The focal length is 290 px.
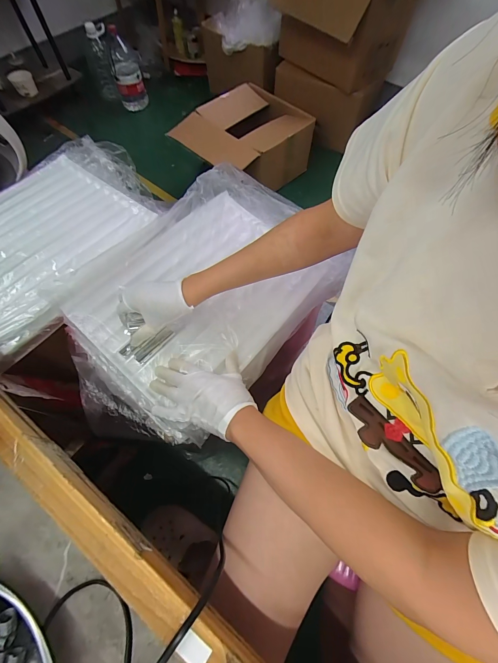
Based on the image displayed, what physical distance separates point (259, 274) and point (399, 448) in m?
0.30

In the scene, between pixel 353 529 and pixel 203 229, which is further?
pixel 203 229

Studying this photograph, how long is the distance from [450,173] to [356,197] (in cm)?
10.6

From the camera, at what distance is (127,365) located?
1.614 feet

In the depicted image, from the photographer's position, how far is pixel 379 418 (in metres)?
0.30

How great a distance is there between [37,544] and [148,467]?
0.67 metres

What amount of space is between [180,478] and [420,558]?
78.2 cm

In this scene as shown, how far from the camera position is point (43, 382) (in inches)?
24.44

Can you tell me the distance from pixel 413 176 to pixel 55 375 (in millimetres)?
748

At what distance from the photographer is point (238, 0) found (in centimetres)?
155.3

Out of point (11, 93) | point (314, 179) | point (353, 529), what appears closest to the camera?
point (353, 529)

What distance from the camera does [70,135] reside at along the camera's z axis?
69.50 inches

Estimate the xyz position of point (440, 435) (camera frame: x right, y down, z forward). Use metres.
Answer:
(0.132, 0.071, 0.198)

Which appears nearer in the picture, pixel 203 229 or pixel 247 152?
pixel 203 229

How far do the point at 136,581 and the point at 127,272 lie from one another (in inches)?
18.30

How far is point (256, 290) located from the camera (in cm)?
56.3

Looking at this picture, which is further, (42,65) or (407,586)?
(42,65)

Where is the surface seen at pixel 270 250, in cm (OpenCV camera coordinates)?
(3.2, -12.2, 42.9)

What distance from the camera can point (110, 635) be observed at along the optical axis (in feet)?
0.76

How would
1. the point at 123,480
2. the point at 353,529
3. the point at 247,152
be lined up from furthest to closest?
the point at 247,152 → the point at 123,480 → the point at 353,529

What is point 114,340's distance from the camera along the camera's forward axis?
1.639ft

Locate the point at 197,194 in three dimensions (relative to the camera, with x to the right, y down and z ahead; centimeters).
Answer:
(-11.0, -29.6, 61.9)

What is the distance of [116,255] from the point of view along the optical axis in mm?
535
